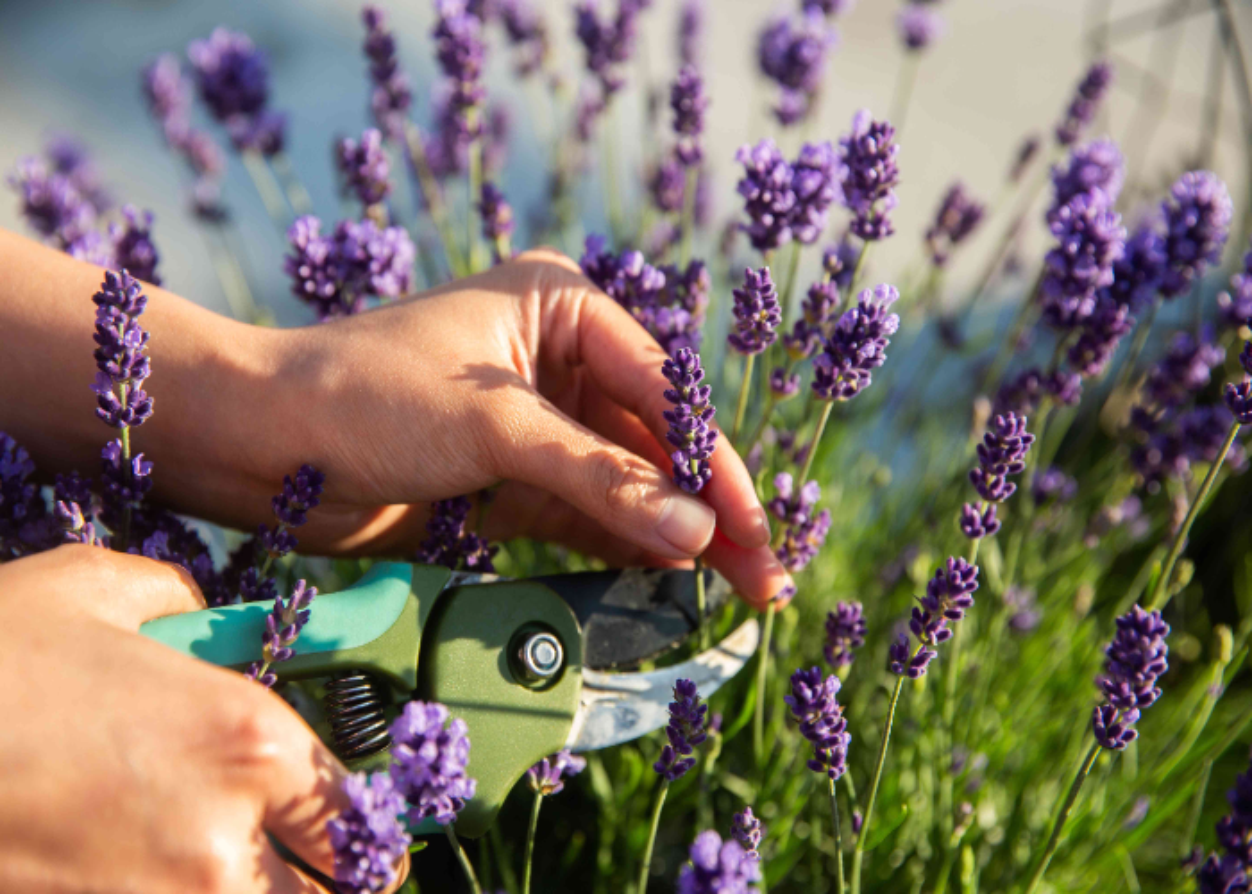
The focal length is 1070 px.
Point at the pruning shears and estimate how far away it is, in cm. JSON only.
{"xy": [483, 664], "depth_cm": 28.5}
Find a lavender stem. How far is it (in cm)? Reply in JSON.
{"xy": [1188, 522], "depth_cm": 27.2}
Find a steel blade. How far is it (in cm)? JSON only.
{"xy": [634, 610], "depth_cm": 31.5}
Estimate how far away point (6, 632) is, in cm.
22.2
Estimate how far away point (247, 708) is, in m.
0.22
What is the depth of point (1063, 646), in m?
0.41
